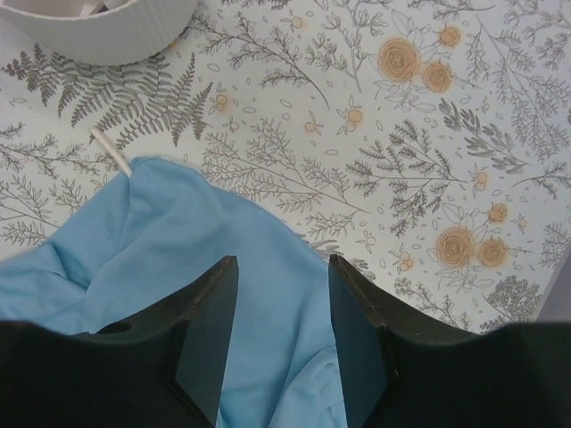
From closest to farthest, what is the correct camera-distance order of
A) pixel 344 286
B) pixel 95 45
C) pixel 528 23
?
pixel 344 286
pixel 95 45
pixel 528 23

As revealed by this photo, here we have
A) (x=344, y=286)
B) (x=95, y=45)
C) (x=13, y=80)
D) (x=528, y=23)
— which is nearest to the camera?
(x=344, y=286)

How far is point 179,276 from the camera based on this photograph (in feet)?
0.921

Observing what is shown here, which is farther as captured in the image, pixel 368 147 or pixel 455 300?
pixel 455 300

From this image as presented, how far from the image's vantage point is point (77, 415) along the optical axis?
0.043m

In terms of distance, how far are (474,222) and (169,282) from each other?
0.282 m

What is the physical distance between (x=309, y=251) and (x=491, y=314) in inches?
7.82

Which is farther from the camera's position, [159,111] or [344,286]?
[159,111]

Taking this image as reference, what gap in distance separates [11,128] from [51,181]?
0.049 m

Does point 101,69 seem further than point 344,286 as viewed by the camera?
Yes

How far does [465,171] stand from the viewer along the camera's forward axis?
33.0cm

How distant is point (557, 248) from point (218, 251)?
0.335 m

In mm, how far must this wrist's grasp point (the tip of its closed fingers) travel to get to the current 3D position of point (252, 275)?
145

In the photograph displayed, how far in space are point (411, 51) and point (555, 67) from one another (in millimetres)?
150

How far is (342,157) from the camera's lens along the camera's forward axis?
311 millimetres

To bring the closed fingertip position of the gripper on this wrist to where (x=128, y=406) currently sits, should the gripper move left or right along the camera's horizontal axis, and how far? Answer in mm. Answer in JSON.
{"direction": "left", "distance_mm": 24}

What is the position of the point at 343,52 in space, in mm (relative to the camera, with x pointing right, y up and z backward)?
(50, 146, -306)

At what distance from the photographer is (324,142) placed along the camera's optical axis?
30.8 centimetres

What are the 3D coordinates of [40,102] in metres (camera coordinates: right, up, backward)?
(-0.193, 0.090, -0.273)

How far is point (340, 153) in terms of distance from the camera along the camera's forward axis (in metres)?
0.311

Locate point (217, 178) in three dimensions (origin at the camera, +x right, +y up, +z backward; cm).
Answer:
(-5.8, 3.3, -29.6)

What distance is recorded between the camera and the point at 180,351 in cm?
7.1

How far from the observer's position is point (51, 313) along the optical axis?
10.57 inches

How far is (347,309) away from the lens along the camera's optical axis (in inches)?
4.13

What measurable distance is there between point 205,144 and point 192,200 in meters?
0.051

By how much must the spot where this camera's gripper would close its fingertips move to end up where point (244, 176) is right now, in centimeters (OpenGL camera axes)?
(-3.4, 5.4, -15.0)

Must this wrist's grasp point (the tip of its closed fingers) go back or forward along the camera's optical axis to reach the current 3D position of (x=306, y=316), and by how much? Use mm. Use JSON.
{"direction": "forward", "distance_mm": 145}
